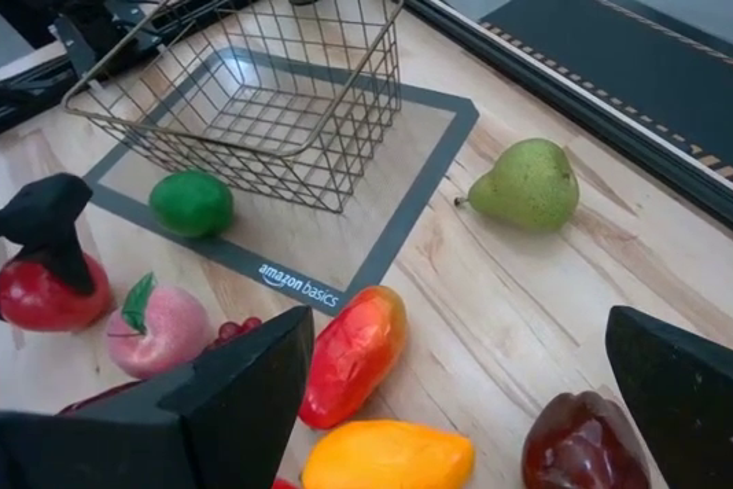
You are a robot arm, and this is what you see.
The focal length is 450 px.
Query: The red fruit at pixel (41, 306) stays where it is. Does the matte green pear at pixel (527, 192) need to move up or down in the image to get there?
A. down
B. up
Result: A
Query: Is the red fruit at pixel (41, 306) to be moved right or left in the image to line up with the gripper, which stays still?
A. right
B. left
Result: A
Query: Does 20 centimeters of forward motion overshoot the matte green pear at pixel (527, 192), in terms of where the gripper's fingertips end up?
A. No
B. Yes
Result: A
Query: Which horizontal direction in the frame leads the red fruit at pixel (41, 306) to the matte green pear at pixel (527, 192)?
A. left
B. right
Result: B
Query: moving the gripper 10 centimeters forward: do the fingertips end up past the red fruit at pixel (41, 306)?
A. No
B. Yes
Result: A
